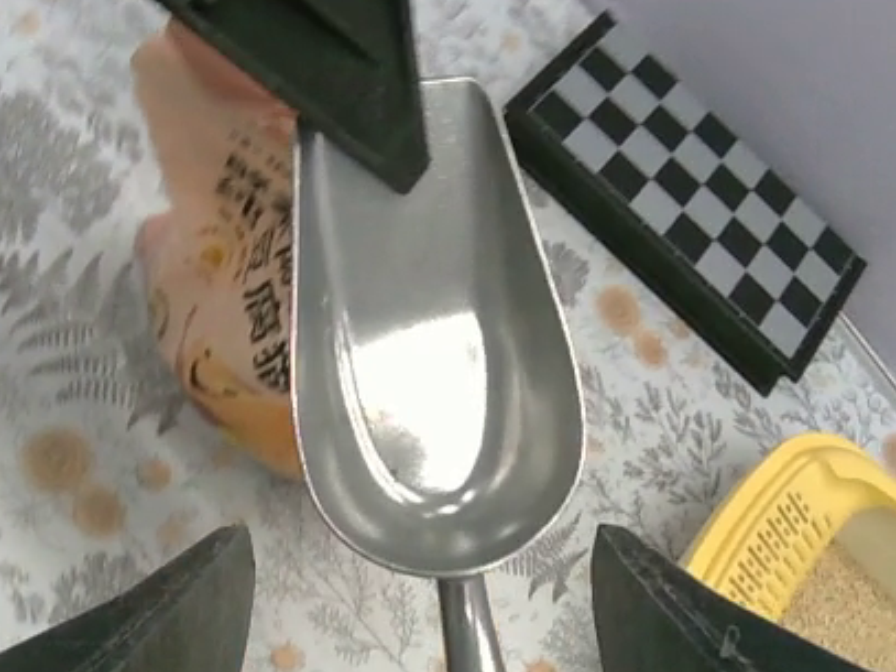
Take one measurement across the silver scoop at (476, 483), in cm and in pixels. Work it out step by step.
Real size: about 7.3 cm
Opposite edges: (324, 518), (582, 460)
Apparent size = sqrt((582 - 324)^2 + (518 - 460)^2) = 264 px
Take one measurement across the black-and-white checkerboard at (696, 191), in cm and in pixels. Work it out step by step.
Real size: about 30.2 cm
Opposite edges: (566, 65), (831, 320)
Apparent size = sqrt((831 - 566)^2 + (320 - 65)^2) = 368 px
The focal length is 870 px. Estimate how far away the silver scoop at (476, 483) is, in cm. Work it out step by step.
Distance = focal length * real size / apparent size = 870 * 7.3 / 264 = 24.1 cm
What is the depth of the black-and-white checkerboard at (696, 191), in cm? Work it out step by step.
Distance = focal length * real size / apparent size = 870 * 30.2 / 368 = 71.4 cm
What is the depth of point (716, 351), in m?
0.711
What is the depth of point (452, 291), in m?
0.259
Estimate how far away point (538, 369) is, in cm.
25.2
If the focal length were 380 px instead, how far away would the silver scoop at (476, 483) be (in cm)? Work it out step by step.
Distance = focal length * real size / apparent size = 380 * 7.3 / 264 = 10.5 cm
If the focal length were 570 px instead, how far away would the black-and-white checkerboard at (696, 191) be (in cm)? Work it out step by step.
Distance = focal length * real size / apparent size = 570 * 30.2 / 368 = 46.8 cm
